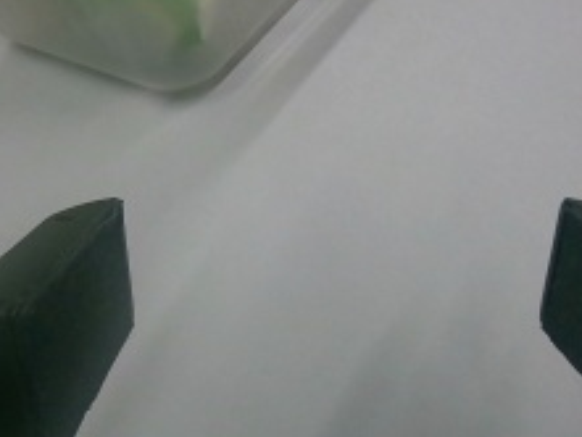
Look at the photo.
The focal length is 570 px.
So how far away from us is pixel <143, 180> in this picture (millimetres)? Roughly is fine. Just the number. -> 204
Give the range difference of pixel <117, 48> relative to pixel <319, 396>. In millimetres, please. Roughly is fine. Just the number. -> 68
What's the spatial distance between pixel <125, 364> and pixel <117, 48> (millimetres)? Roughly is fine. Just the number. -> 116
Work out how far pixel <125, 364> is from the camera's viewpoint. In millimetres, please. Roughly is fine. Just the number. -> 160
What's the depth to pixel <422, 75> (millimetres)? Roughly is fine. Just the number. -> 210
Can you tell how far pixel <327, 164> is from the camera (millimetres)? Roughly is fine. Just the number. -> 192
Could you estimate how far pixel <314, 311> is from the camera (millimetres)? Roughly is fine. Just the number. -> 158
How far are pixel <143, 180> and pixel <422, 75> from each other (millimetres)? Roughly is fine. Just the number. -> 107
